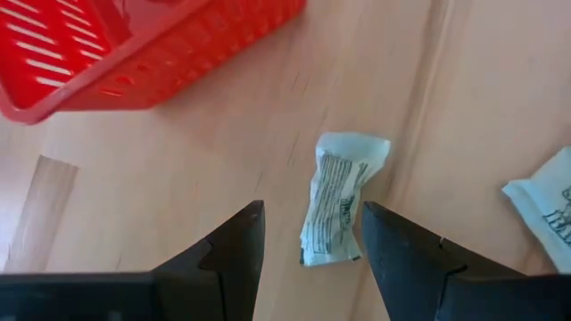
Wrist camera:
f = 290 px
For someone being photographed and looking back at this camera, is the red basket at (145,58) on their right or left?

Right

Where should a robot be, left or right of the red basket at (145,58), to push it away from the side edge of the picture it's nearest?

Left

